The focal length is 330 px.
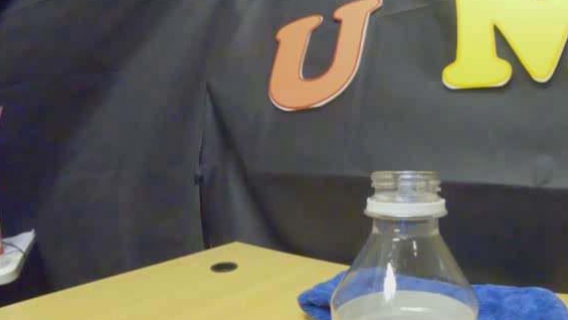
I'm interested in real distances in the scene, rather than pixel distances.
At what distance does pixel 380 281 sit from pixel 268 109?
79.9cm

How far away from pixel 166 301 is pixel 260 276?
0.636ft

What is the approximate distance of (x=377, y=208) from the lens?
11.1 cm

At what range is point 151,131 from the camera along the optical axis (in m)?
1.066

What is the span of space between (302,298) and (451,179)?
0.997 feet

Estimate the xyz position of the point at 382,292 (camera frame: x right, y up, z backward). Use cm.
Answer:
(3.2, -5.1, -9.8)

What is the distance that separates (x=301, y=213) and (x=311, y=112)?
261 millimetres

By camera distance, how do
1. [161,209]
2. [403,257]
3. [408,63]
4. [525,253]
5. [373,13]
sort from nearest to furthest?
[403,257] → [525,253] → [408,63] → [373,13] → [161,209]

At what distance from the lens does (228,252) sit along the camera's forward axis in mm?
767

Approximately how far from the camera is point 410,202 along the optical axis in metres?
0.105

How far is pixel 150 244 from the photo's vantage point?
1017mm

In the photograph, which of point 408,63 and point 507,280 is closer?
point 507,280

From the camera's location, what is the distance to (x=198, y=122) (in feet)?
3.869

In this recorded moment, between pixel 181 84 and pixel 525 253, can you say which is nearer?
pixel 525 253

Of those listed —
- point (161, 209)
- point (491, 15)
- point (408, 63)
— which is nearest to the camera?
point (491, 15)

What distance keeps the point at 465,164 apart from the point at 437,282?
411 millimetres

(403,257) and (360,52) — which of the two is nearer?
(403,257)

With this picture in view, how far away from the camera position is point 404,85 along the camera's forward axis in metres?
0.552

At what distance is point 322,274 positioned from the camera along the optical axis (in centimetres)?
54.9

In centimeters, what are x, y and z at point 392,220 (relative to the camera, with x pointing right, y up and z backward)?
(3.8, -2.5, -10.8)

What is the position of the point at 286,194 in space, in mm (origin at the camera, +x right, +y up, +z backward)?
(4, -91, -761)

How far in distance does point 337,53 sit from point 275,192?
398 mm

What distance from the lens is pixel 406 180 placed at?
0.108 meters
